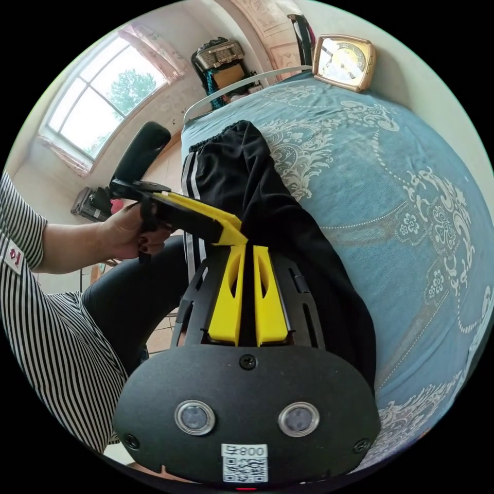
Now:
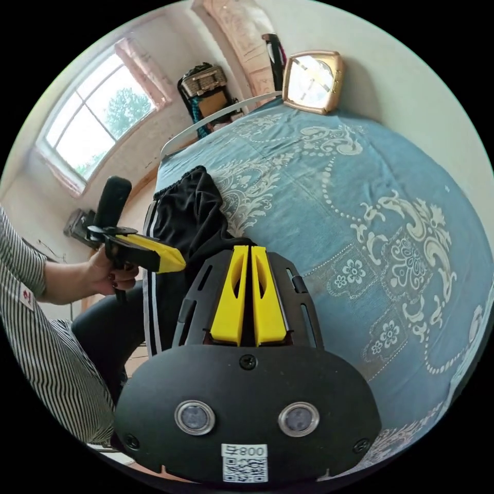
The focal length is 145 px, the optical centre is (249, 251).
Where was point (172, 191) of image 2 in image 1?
[215, 141]
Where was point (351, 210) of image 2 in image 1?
[401, 175]
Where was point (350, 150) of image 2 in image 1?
[389, 126]
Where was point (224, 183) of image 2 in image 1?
[273, 137]
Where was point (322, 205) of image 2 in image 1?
[378, 165]
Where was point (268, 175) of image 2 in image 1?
[321, 135]
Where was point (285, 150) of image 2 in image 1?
[331, 116]
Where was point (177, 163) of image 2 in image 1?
[205, 125]
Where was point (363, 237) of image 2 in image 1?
[413, 198]
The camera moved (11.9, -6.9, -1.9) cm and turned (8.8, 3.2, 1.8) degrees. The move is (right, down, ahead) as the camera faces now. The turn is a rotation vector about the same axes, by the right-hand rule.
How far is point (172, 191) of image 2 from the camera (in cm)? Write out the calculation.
Match in image 1: (215, 141)
Lens distortion: too large to triangulate
Estimated depth ~ 40.8 cm
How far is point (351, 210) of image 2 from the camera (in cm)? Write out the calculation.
Match in image 1: (401, 175)
Lens distortion: too large to triangulate
Estimated depth ~ 24.6 cm
